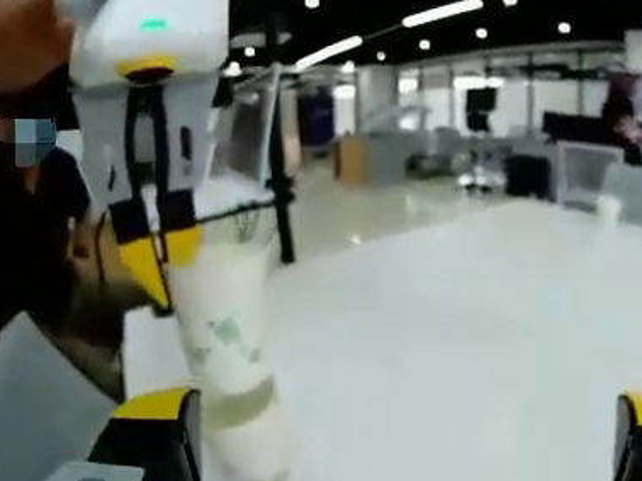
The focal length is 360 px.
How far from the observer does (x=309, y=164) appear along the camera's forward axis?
5.984 meters

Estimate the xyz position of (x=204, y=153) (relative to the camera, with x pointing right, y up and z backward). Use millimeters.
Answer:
(-68, 48, -195)

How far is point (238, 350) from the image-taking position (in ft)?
0.673

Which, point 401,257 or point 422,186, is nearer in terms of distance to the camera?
point 401,257

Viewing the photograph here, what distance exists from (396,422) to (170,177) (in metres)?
0.288

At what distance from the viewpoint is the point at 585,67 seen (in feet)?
12.751

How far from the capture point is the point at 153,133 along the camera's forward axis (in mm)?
180

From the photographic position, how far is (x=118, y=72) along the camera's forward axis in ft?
0.386

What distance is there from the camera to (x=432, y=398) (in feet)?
1.099

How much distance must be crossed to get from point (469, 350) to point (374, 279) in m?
0.256

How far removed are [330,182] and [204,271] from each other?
5.746 metres

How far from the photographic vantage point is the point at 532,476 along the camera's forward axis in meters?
0.211

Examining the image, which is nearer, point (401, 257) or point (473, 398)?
point (473, 398)

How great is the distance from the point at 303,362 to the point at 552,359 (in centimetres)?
30.4

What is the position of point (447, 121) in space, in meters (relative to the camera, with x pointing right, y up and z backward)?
(2.006, 1.967, -5.386)

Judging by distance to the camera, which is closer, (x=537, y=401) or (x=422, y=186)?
(x=537, y=401)

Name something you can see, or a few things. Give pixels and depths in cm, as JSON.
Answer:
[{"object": "white table", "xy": [522, 386], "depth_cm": 31.8}]

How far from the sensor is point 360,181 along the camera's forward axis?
5433mm
